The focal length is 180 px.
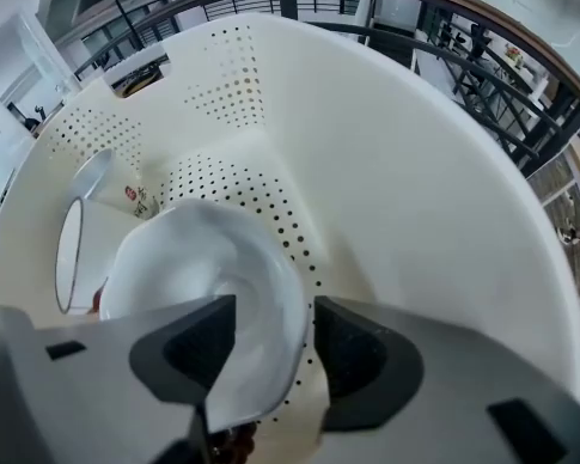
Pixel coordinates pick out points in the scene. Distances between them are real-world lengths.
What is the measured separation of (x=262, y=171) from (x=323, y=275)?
0.123 meters

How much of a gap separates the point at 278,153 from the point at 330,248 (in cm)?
11.7

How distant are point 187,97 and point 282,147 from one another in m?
0.123

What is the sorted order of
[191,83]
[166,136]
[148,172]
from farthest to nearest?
[148,172]
[166,136]
[191,83]

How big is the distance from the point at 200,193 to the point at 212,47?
0.507 feet

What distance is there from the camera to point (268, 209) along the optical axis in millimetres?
172

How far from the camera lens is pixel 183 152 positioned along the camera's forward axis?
20.0cm

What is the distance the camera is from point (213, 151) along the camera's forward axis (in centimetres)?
20.3

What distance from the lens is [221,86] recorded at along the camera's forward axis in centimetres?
14.8

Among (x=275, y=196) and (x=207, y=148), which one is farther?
(x=207, y=148)

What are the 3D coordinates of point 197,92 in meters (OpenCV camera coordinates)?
(-0.098, -0.149, 0.144)

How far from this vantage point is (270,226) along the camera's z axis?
167 millimetres

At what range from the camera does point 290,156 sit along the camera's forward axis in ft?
0.522

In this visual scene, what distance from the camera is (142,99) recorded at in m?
0.123

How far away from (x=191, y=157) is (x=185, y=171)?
0.024 meters

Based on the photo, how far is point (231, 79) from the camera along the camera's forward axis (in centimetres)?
14.5

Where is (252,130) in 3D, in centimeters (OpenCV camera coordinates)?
(-4.6, -12.9, 20.4)

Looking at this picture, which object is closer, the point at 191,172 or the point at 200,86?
the point at 200,86

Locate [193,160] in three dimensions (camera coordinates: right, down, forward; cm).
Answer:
(-12.6, -9.1, 20.1)

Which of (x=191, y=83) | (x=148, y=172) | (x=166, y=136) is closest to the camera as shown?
(x=191, y=83)

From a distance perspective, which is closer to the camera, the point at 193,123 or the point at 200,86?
the point at 200,86

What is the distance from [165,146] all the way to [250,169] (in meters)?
0.122

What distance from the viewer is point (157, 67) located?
1.160 feet
